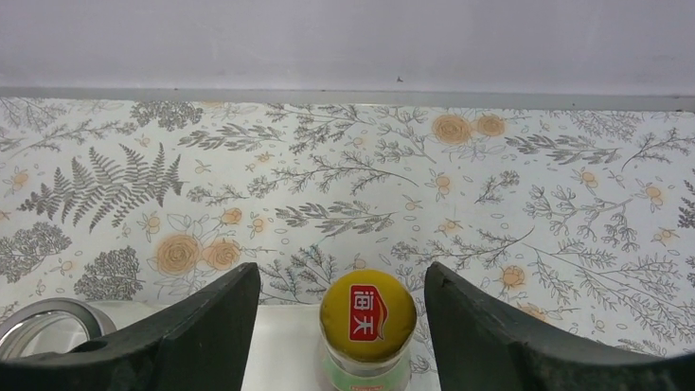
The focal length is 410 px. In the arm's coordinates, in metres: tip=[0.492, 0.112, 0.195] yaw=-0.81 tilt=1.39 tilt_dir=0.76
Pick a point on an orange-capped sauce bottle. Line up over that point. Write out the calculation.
Orange-capped sauce bottle: pixel (367, 316)
Where the gripper would land: (339, 271)
Error right in the image ≈ 0.010 m
Error up in the image ≈ -0.017 m
Image right, in the arm's axes = (cos(yaw), sin(yaw)) = (cos(-0.81), sin(-0.81)) = (0.689, -0.724)
Image up, in the arm's axes = (-sin(yaw), cos(yaw)) = (0.724, 0.689)
Move = error right × image right + error up × image up = 0.010 × (0.689, -0.724) + (-0.017) × (0.724, 0.689) = (-0.005, -0.019) m
Target = tip + move = (0.492, 0.112) + (-0.005, -0.019) = (0.487, 0.093) m
Distance to move = √((-0.005)² + (-0.019)²) = 0.01965 m
Already lined up (within 0.02 m)? 0.01965 < 0.02, so yes
